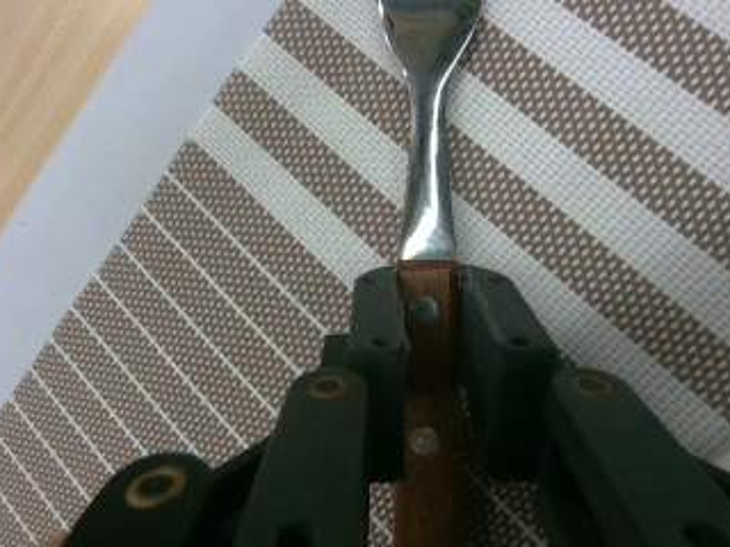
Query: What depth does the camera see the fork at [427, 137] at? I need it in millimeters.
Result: The fork at [427, 137] sits about 99 millimeters away.
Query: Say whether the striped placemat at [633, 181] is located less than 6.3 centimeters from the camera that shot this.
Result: No
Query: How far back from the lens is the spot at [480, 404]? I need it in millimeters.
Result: I'd say 80 millimeters.
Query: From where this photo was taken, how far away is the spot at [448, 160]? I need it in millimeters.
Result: It's roughly 108 millimeters from the lens.
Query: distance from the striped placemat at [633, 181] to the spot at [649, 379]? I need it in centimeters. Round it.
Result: My estimate is 4 centimeters.
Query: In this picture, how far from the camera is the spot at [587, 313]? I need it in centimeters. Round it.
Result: About 10 centimeters from the camera.
